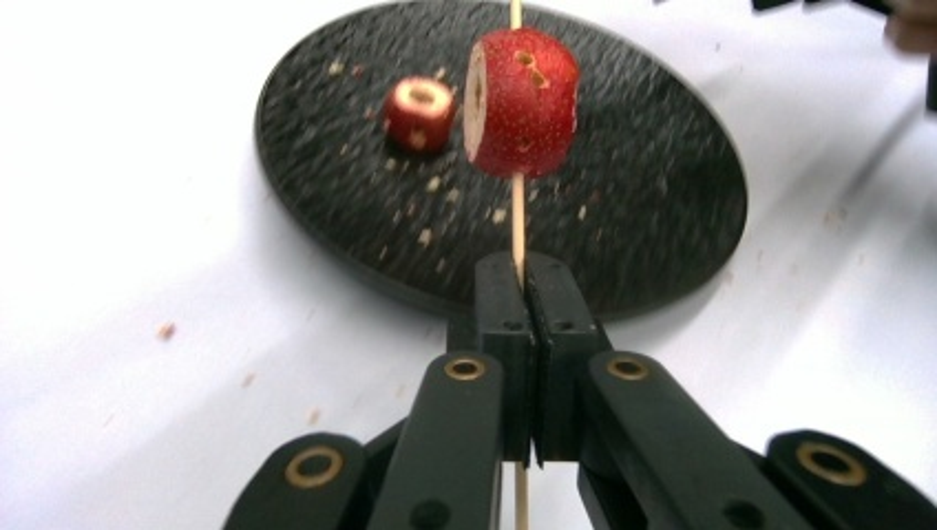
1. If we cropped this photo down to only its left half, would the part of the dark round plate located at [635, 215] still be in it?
No.
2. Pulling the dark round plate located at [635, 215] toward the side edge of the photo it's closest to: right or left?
Right.
